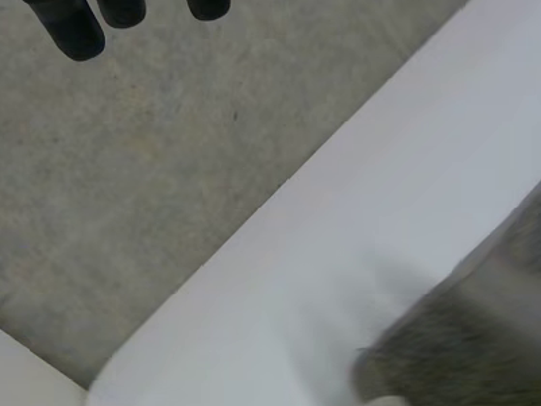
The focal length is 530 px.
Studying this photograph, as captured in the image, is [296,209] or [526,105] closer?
[526,105]

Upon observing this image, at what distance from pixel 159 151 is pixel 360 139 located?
8.93 inches

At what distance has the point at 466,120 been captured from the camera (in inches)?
16.38

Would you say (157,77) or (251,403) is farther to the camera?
(157,77)

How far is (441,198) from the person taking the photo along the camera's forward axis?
1.181ft

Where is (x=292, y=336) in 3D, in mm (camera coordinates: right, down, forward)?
(15, 93, 371)

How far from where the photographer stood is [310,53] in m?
0.617

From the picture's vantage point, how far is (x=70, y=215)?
1.973 feet

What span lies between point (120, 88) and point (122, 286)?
0.230 m

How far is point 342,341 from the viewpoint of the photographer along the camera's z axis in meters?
0.324

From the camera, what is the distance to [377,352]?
0.294 metres

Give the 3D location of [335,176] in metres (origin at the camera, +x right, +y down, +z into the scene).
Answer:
(0.066, -0.028, 0.537)

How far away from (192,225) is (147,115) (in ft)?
0.454

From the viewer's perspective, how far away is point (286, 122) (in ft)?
2.066

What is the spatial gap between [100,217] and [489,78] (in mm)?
432

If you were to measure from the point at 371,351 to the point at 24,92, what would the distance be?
0.458 metres

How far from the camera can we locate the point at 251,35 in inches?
23.56

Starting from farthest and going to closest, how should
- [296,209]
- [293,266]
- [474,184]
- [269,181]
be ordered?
[269,181]
[296,209]
[293,266]
[474,184]

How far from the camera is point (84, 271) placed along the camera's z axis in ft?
2.031

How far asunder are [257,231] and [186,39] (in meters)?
0.226

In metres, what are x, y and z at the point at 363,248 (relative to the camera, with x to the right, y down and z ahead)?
(0.068, 0.033, 0.386)

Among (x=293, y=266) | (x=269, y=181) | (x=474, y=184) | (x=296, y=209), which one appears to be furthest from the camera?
(x=269, y=181)

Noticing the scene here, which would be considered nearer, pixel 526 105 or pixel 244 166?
pixel 526 105
